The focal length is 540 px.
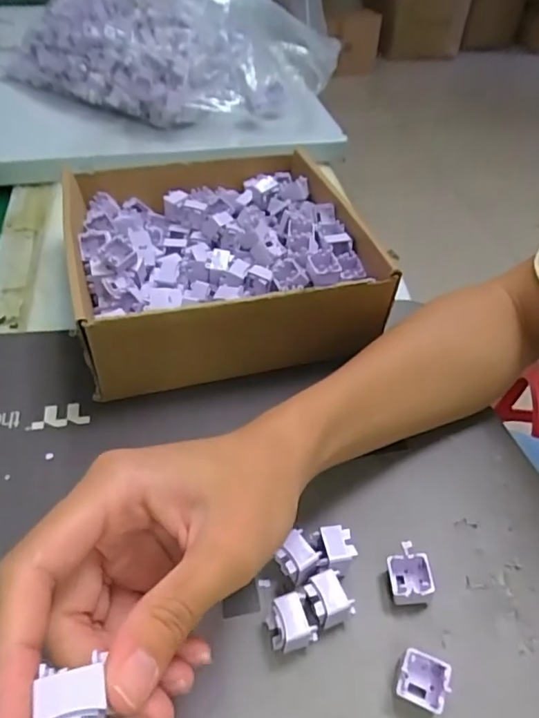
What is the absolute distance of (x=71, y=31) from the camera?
0.61 m

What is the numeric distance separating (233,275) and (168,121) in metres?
0.28

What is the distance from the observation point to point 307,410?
0.25 meters

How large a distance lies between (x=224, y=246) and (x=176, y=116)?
222 mm

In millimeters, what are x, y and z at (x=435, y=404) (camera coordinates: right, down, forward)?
(98, 27, 318)

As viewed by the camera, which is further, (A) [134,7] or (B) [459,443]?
(A) [134,7]

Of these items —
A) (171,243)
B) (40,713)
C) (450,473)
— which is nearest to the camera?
(40,713)

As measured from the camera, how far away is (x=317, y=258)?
385mm

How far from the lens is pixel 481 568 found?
286 mm

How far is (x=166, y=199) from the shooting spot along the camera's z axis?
464mm

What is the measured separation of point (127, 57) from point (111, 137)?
0.08 metres

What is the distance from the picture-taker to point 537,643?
0.26 metres

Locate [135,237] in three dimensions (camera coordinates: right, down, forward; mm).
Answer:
(-104, -94, 417)

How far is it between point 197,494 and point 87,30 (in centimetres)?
59.3

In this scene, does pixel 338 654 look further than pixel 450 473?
No

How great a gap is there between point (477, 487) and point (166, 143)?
46.4 cm

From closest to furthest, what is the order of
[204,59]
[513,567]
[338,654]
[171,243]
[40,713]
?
[40,713] < [338,654] < [513,567] < [171,243] < [204,59]

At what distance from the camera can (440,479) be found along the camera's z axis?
1.062 ft

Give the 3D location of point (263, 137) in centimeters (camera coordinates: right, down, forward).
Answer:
(-0.6, -24.5, 59.6)

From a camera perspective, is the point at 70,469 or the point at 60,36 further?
the point at 60,36

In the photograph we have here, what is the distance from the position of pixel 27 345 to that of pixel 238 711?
272 millimetres

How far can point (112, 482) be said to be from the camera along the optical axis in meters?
0.18

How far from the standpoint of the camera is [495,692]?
0.25 metres
